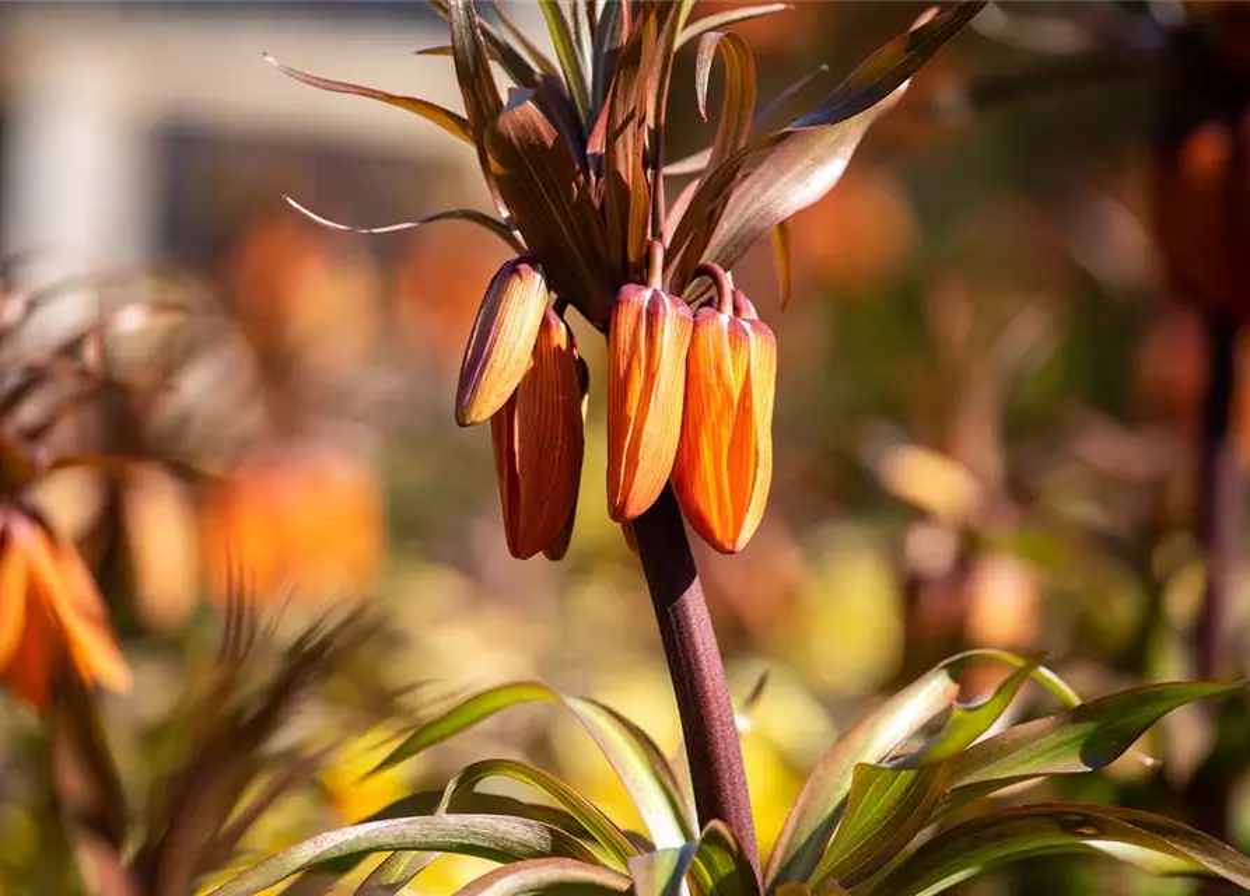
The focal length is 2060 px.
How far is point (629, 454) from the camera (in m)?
0.39
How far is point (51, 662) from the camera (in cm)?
54.6
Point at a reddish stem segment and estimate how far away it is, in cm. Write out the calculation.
Position in the image: (694, 672)
Opposite edges: (655, 501), (756, 877)
Size in pixels = sqrt((756 - 655)^2 + (877 - 501)^2) = 389 px
Real size ≈ 7.9 cm
Distance from the camera = focal length * real size / size in pixels = 2060 * 7.9 / 389 = 41.8 cm
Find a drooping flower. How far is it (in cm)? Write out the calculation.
Position in the image: (727, 423)
Opposite edges: (721, 552), (727, 283)
Size in pixels = sqrt((727 - 721)^2 + (552 - 283)^2) = 269 px
Real size ≈ 5.2 cm
Distance from the camera = focal length * real size / size in pixels = 2060 * 5.2 / 269 = 39.8 cm
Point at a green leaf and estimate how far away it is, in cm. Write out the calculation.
Position in the image: (605, 735)
Opposite edges: (454, 707), (689, 811)
Size in pixels = sqrt((689 - 454)^2 + (811 - 707)^2) = 257 px
Real size ≈ 5.6 cm
Distance from the camera = focal length * real size / size in pixels = 2060 * 5.6 / 257 = 44.9 cm
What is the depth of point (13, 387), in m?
0.58
